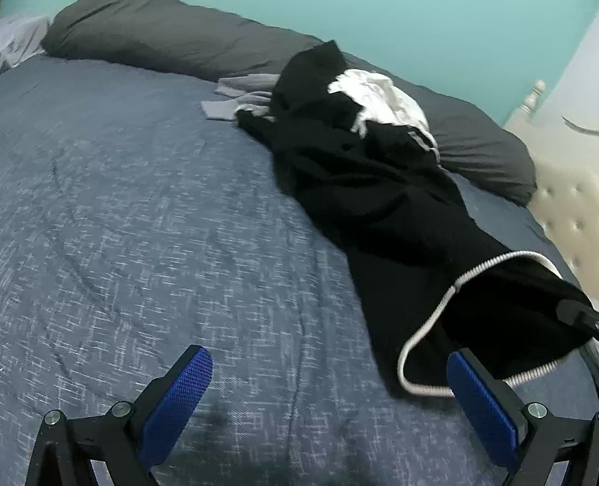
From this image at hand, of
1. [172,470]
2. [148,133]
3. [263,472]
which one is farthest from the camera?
[148,133]

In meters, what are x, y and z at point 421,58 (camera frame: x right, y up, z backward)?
(0.456, 0.742, -0.895)

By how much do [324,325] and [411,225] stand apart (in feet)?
0.432

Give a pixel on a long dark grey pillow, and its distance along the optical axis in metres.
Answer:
(179, 38), 0.538 metres

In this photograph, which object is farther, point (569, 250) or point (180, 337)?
point (569, 250)

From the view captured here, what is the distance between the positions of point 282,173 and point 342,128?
6.75 inches

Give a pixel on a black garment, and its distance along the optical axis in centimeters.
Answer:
[375, 197], 31.7 centimeters

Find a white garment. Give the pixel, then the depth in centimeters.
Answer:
[384,94], 55.9 centimeters

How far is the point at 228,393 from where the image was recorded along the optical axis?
0.192 m

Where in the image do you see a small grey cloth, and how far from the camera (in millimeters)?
(239, 99), 533 millimeters

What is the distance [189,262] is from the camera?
0.259 metres

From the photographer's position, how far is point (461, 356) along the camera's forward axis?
0.090 metres

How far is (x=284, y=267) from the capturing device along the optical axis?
0.303m

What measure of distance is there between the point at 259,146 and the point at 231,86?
26.1 centimetres

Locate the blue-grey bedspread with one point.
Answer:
[118,225]

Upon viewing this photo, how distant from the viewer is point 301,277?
0.302 m

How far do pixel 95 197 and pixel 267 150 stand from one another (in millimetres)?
288

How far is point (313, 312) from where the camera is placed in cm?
27.7

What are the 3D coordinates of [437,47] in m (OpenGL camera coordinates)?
(0.518, 0.791, -0.853)

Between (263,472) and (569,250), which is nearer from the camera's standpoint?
(263,472)

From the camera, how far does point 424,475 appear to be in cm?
18.5

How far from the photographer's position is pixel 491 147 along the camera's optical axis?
2.585ft
